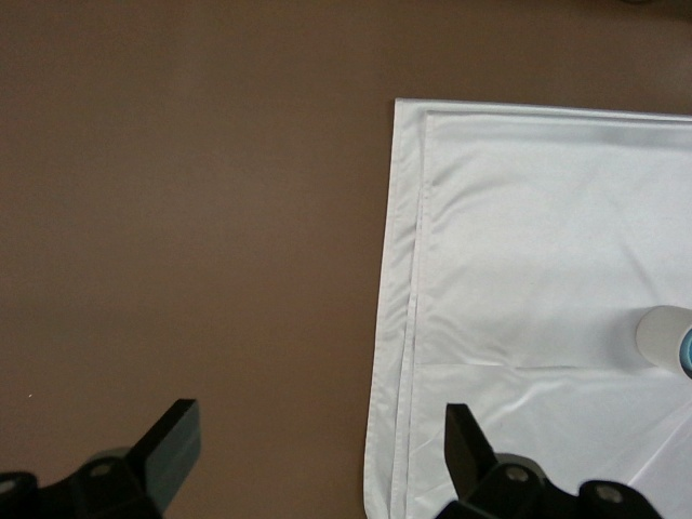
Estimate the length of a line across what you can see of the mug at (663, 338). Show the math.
Actual span ≈ 8.5 cm
Endpoints: (663, 306), (663, 368)
Apparent span = 368 − 306 = 62 px
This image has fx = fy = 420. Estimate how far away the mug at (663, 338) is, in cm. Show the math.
Distance = focal length × actual span / apparent span = 420 × 8.5 / 62 = 57.6 cm
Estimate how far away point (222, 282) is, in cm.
60.8
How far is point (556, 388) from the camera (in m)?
0.60
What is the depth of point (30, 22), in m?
0.58
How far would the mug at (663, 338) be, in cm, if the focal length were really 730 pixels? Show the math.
Distance = focal length × actual span / apparent span = 730 × 8.5 / 62 = 100.1 cm
